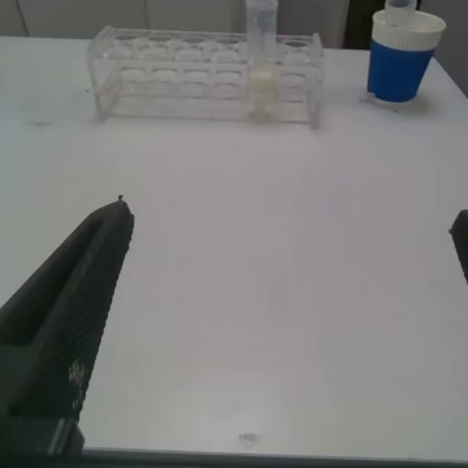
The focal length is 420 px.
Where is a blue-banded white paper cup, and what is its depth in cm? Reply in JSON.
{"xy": [406, 43], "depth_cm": 44.3}
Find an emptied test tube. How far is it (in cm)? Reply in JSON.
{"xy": [261, 52], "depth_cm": 42.9}
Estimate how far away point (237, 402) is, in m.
0.231
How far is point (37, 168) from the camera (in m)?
0.389
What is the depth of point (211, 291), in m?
0.287
